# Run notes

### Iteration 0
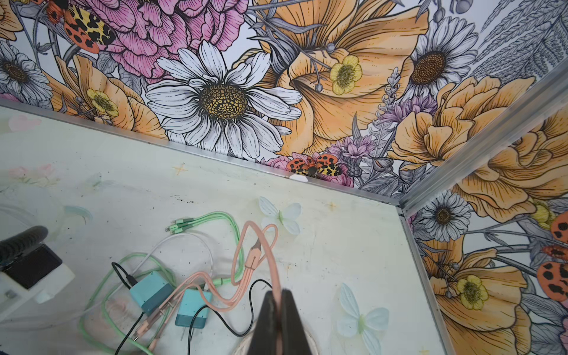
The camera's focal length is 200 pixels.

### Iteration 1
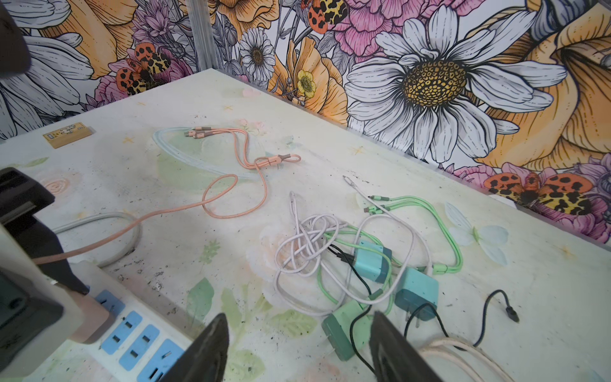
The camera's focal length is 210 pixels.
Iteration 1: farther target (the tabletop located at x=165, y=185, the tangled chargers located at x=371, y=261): tabletop
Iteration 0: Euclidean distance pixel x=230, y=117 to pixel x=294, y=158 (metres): 0.190
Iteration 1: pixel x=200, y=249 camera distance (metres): 0.296
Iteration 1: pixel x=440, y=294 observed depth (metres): 0.288
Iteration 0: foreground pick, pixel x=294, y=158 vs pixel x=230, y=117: pixel x=230, y=117
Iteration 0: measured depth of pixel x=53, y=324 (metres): 0.263
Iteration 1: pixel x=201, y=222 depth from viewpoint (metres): 0.322
